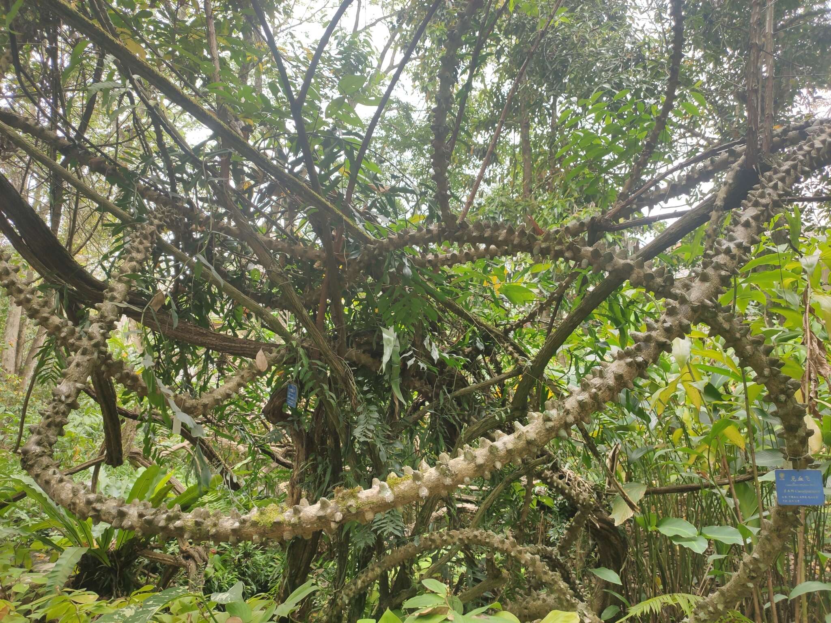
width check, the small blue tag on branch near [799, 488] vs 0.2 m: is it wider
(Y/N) N.
